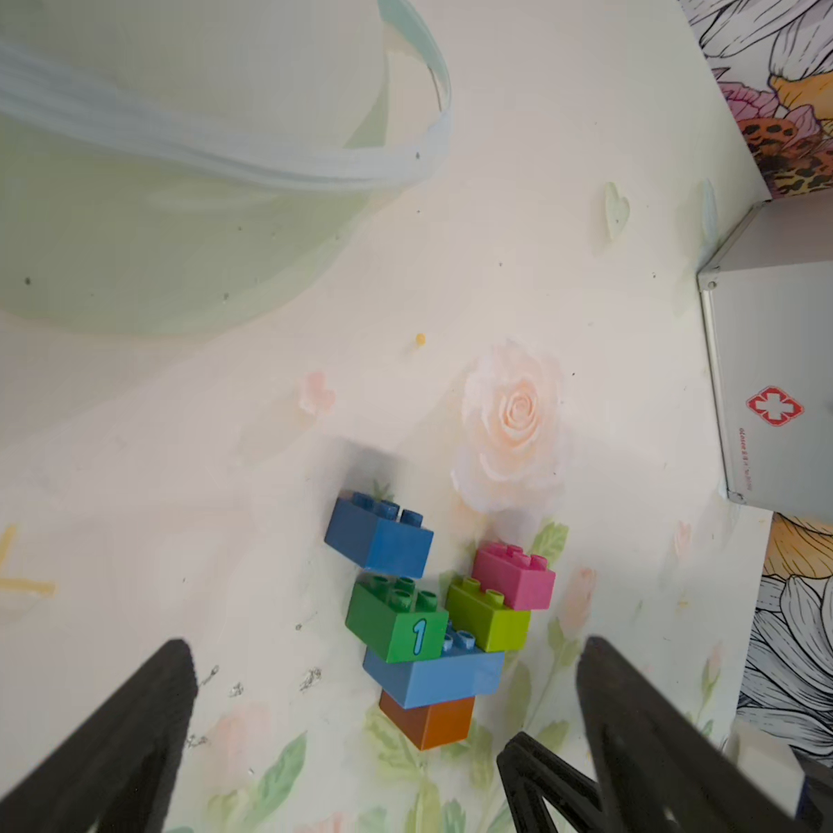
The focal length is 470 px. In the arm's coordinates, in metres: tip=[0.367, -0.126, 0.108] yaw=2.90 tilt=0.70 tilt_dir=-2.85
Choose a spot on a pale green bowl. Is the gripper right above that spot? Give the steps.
Pale green bowl: pixel (27, 216)
Spot straight below the gripper: (230, 512)
Gap right in the picture ~ -0.053 m
Gap up in the picture ~ 0.095 m
Picture right, in the arm's axes = (cos(yaw), sin(yaw)) = (cos(2.90), sin(2.90)) = (-0.971, 0.239)
Picture up, in the arm's axes = (-sin(yaw), cos(yaw)) = (-0.239, -0.971)
Move = gap right * picture right + gap up * picture up = -0.053 * (-0.971, 0.239) + 0.095 * (-0.239, -0.971) = (0.029, -0.105) m
Goal = tip + move = (0.367, -0.126) + (0.029, -0.105) = (0.396, -0.231) m
Length of the move = sqrt(0.029**2 + (-0.105)**2) = 0.109 m
Lined up (within 0.02 m)? 0.109 >= 0.02, so no
